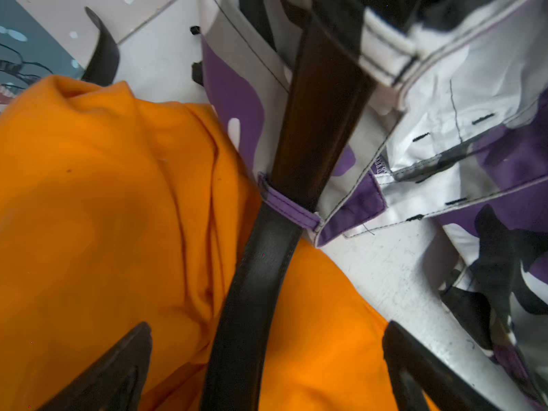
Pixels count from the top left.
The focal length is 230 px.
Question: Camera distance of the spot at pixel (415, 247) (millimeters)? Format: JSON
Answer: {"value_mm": 203}

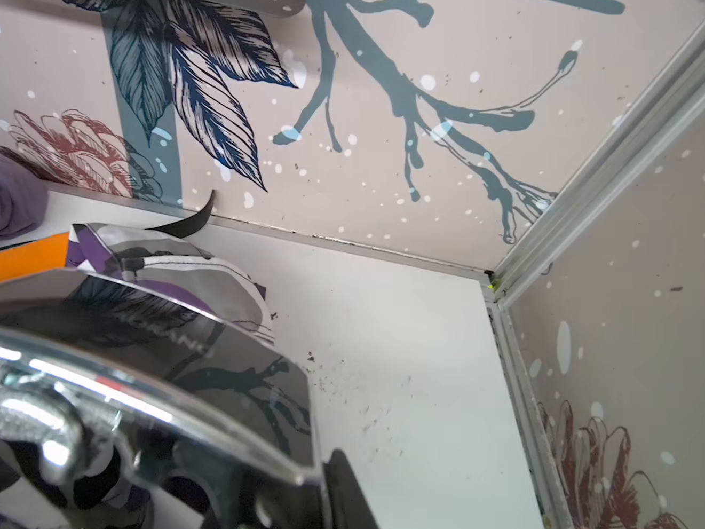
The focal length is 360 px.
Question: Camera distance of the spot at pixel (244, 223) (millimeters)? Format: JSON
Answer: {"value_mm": 599}

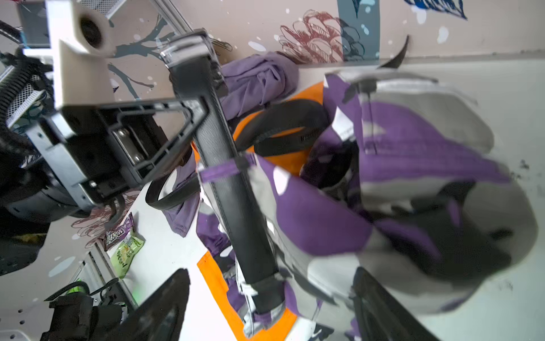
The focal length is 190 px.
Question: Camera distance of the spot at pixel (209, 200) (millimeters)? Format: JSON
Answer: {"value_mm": 175}

